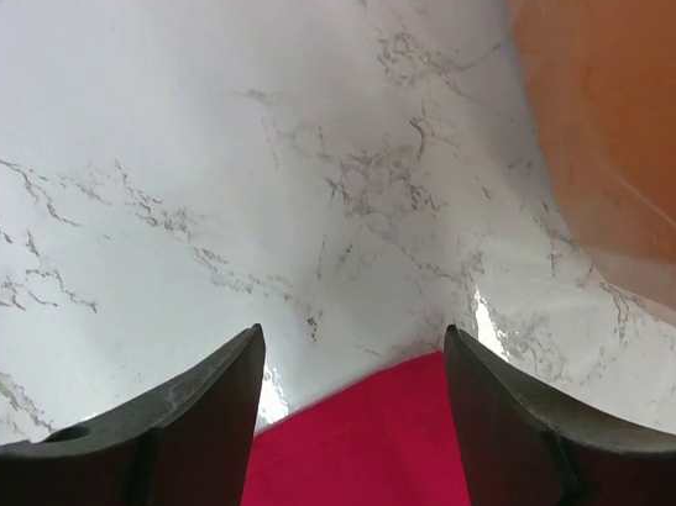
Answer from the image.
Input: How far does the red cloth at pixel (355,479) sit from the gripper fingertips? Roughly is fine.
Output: 69 mm
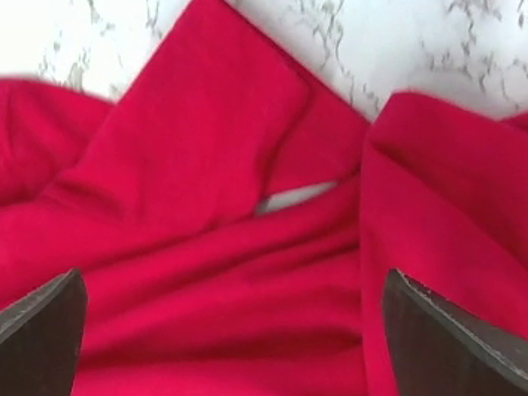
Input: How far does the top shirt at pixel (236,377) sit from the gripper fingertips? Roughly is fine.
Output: 106 mm
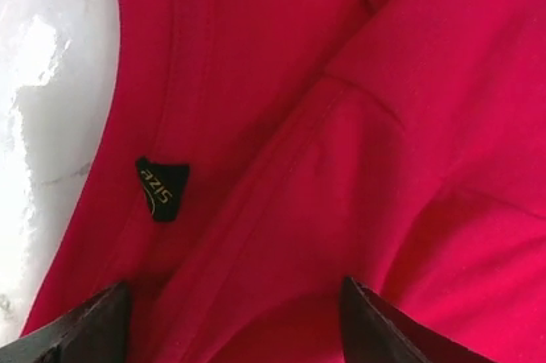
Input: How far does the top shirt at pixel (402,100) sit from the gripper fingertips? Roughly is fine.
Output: 71 mm
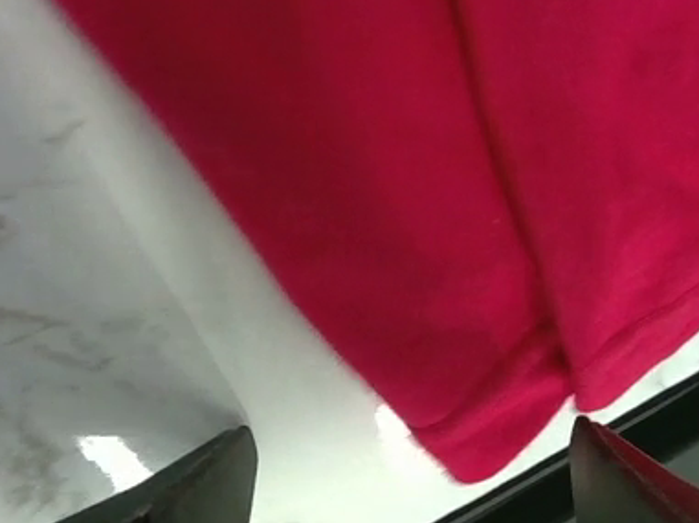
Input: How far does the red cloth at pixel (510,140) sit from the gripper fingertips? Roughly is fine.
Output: 64 mm
